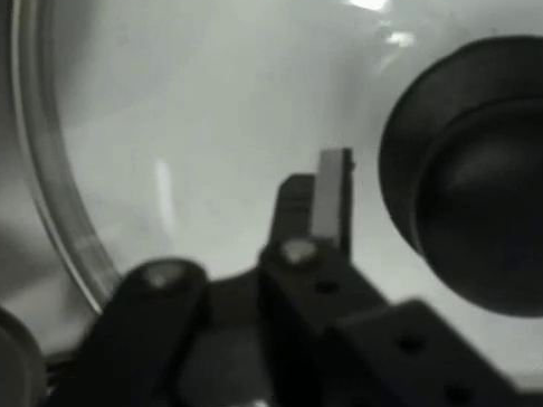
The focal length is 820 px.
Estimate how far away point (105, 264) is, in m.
0.234
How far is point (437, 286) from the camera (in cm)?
22.1
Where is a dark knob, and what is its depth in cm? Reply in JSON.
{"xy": [520, 158], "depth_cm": 16.4}
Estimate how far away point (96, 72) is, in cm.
21.8
